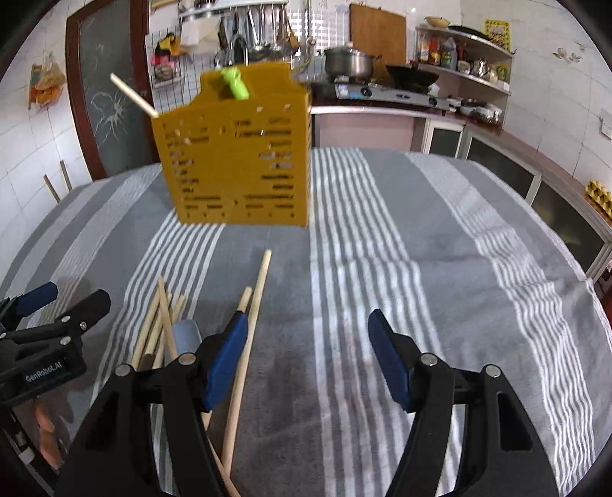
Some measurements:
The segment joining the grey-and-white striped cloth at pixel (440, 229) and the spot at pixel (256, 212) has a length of 19.4 cm.
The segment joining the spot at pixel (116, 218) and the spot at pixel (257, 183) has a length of 23.5 cm.
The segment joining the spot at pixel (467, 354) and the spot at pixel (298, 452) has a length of 12.9 cm.
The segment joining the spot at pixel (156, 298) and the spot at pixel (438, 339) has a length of 22.3 cm.
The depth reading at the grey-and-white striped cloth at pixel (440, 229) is 22.3 cm.
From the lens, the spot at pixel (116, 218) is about 25.6 cm away.
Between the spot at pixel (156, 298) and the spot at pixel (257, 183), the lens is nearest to the spot at pixel (156, 298).
